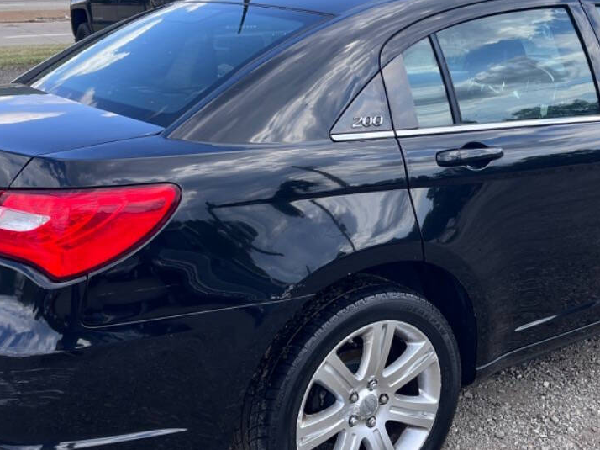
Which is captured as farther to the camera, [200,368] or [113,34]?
[113,34]

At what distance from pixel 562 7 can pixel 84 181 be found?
1.94 metres

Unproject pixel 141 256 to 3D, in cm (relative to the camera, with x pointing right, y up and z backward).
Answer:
(-40, -8, -217)

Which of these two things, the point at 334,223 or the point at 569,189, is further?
the point at 569,189

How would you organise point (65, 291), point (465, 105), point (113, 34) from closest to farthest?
point (65, 291) < point (465, 105) < point (113, 34)

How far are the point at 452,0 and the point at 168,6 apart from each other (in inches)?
51.4

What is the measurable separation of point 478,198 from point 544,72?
0.66 metres

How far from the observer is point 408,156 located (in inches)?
101

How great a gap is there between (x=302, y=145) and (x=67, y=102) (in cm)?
90

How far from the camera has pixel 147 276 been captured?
85.8 inches

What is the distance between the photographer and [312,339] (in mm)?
2393

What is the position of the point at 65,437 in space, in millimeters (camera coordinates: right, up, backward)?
(-603, -548, -2245)

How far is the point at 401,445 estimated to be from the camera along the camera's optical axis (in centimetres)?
271

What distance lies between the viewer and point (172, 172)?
2.23 m

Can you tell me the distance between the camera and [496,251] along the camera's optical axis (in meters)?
2.77

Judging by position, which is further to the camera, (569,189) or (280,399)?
(569,189)

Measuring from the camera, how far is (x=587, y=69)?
3.09 m

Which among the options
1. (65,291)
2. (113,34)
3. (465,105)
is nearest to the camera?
(65,291)

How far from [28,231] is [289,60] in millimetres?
918

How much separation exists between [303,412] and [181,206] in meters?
0.76

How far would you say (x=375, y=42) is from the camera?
2.66 m

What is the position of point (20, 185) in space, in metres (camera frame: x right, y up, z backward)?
(-0.70, 0.10, -2.18)

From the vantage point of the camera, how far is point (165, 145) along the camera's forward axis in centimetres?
231
